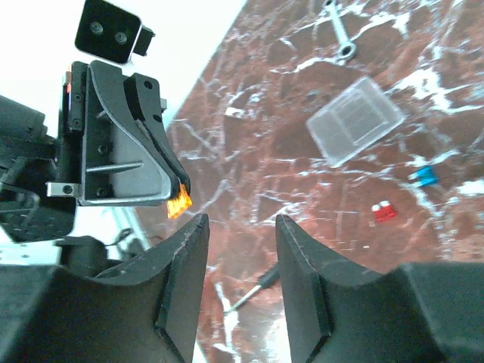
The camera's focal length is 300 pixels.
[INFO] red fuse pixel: (383,212)
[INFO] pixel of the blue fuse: (423,176)
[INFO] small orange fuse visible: 1
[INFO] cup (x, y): not in frame
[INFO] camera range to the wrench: 16 inches
